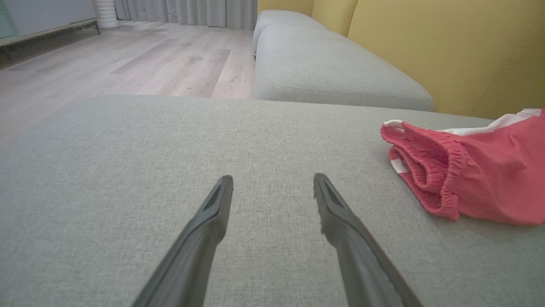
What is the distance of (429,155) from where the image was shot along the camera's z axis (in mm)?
219

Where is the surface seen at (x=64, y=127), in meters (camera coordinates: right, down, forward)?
(-0.293, -0.049, 0.281)

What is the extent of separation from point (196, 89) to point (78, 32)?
2310 mm

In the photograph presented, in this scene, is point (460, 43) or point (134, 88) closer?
point (460, 43)

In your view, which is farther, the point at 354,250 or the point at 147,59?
the point at 147,59

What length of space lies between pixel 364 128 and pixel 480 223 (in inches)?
7.24

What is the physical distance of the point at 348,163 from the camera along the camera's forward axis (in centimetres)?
25.3

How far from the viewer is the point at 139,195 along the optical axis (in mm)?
195

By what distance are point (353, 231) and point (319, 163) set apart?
18.0cm

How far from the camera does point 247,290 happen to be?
0.146 metres

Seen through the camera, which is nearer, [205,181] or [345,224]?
[345,224]

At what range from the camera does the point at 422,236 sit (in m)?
0.187

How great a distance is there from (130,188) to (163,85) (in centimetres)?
135.3

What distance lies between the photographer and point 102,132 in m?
0.272

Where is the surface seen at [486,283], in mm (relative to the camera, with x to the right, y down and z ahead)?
(179, 101, 161)

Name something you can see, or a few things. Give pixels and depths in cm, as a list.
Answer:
- yellow backrest (447, 50): 65.5 cm

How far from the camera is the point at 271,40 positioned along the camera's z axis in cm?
96.8

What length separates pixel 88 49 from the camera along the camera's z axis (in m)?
1.790
